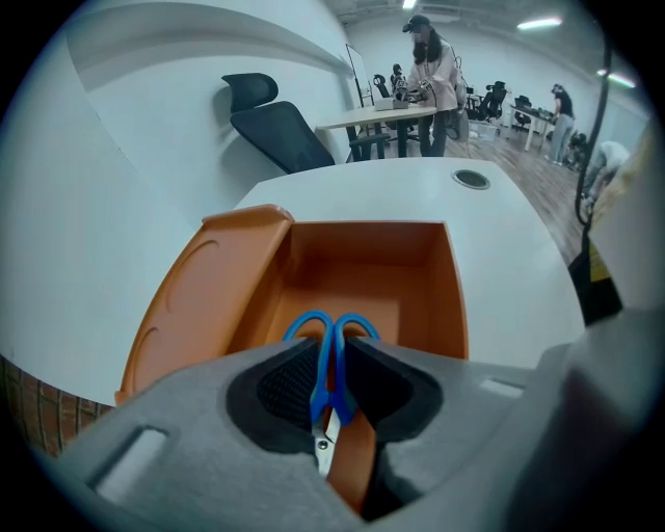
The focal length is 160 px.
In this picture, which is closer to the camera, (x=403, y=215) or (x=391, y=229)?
(x=391, y=229)

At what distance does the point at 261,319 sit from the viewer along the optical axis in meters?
0.122

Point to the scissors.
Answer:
(324, 367)

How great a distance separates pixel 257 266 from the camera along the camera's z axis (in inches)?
4.08

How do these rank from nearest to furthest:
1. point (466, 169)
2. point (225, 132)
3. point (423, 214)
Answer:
1. point (423, 214)
2. point (466, 169)
3. point (225, 132)

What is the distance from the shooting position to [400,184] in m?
0.226

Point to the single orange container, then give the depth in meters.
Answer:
(457, 306), 0.067 meters

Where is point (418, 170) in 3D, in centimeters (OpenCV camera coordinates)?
(15.3, -16.5, 23.6)

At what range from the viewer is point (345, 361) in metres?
0.107

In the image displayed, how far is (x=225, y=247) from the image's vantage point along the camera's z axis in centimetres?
12.7

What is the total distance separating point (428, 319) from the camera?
0.106 meters

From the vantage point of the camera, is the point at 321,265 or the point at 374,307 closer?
the point at 374,307

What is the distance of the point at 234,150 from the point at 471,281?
824mm

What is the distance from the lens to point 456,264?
7.5 cm

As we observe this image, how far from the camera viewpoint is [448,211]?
170 mm

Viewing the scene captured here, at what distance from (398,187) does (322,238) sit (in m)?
0.173

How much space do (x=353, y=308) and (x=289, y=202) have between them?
247mm

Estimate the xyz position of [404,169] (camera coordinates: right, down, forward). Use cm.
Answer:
(13.3, -17.2, 24.9)

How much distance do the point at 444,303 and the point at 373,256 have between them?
6.8 centimetres
